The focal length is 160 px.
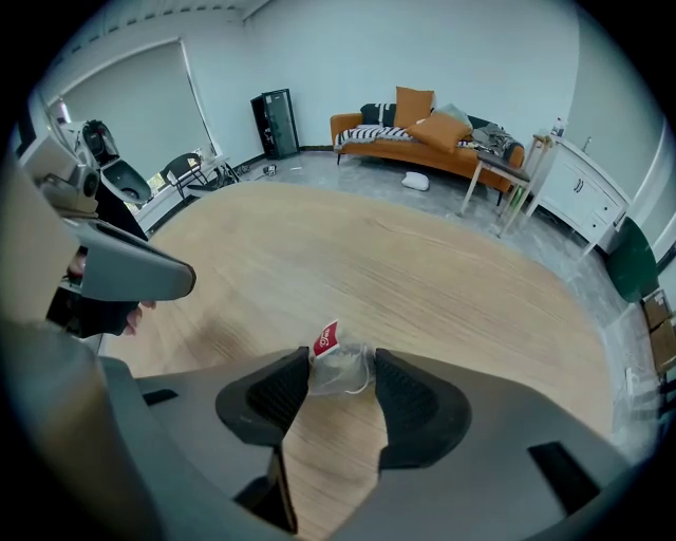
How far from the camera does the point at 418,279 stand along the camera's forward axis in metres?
0.139

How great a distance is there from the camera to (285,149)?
2.023 meters

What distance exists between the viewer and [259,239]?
0.647ft

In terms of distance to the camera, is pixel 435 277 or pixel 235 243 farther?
pixel 235 243

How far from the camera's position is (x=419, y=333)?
0.111 m

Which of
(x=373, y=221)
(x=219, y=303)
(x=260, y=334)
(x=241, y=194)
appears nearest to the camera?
(x=260, y=334)

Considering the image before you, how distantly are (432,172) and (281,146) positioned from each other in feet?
7.025

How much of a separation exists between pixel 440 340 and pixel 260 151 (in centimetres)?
337.1

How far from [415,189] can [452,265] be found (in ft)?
4.197

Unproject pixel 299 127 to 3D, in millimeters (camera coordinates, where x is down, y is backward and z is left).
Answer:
(-2257, -1924, 656)

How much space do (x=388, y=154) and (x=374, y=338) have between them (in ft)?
5.190

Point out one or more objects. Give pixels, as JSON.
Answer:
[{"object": "small crumpled clear wrapper", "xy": [338, 372]}]

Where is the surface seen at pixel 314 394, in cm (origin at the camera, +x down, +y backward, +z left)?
(8.4, -9.3, 1.9)

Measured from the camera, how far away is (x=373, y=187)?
1.187 meters

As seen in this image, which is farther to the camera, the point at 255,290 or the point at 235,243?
the point at 235,243

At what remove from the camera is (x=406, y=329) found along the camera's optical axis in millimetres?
114

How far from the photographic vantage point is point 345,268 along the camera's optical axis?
0.154 meters

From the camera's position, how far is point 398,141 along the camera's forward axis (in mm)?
1057
